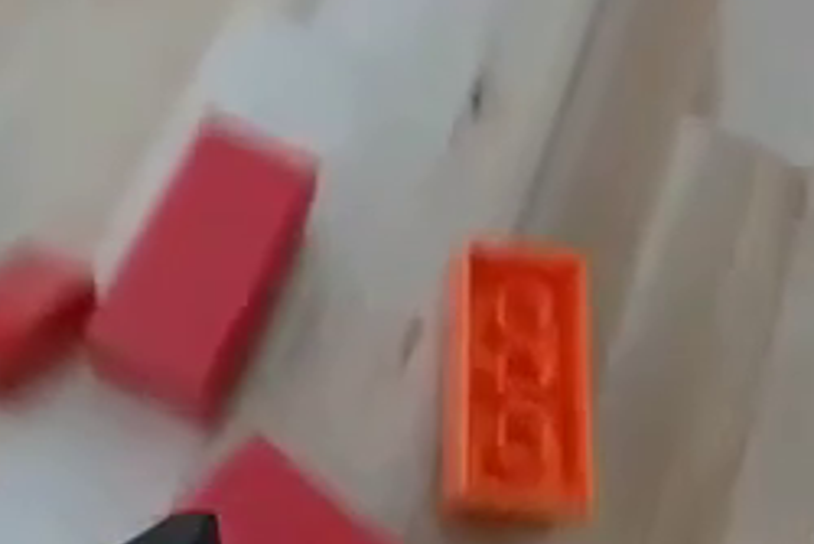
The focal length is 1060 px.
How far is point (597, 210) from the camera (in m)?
0.299
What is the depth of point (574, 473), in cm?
24.6
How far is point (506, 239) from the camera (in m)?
0.289
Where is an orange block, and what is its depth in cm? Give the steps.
Pixel: (516, 372)
Endpoints: (516, 245), (516, 522)
Apparent span = 522 − 245 = 277 px
Real span ≈ 6.8 cm
Depth = focal length × real span / apparent span = 1060 × 6.8 / 277 = 26.0 cm
